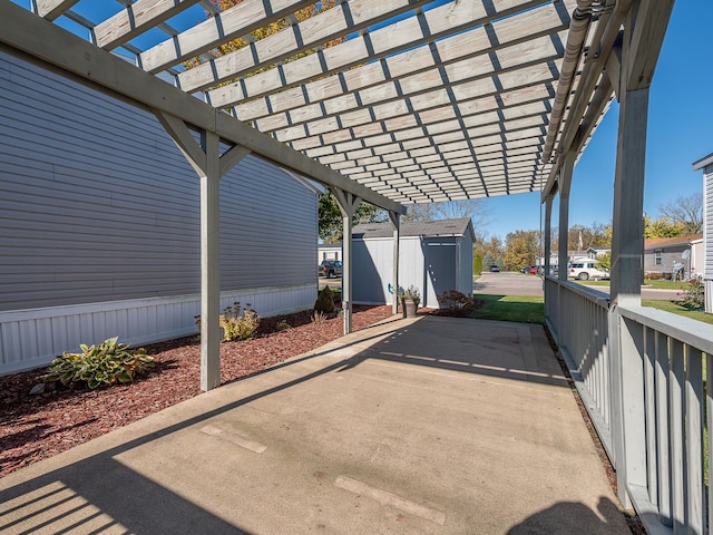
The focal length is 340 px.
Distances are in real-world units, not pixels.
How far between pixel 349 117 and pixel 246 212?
4.42 metres

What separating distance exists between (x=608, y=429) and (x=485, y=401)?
1033 mm

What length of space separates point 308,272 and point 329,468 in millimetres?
8113

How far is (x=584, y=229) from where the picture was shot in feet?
158

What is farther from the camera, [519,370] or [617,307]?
[519,370]

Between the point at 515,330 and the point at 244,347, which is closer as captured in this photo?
the point at 244,347

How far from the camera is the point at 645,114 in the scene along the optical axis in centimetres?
186

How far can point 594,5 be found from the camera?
76.2 inches

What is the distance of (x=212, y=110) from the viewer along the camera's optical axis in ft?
11.9

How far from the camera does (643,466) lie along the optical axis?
1901mm

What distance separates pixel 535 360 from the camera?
4789mm

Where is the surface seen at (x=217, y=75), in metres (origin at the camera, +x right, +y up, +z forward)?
(-1.31, 1.81, 3.15)

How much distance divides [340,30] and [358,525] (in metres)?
3.30

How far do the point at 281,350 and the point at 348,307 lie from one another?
165 cm

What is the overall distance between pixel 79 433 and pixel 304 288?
7.33m

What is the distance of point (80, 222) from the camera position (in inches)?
193

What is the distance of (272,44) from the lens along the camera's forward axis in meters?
2.85

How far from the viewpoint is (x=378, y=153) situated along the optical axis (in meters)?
5.31

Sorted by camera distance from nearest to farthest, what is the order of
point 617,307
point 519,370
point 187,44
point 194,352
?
1. point 617,307
2. point 187,44
3. point 519,370
4. point 194,352

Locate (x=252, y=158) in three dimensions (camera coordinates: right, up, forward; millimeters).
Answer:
(-2495, 2602, 8031)

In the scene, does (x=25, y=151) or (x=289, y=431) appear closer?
(x=289, y=431)

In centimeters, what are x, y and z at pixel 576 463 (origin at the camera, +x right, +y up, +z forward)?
(155, -138, 237)

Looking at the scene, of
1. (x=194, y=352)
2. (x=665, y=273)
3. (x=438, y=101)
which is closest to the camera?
(x=438, y=101)
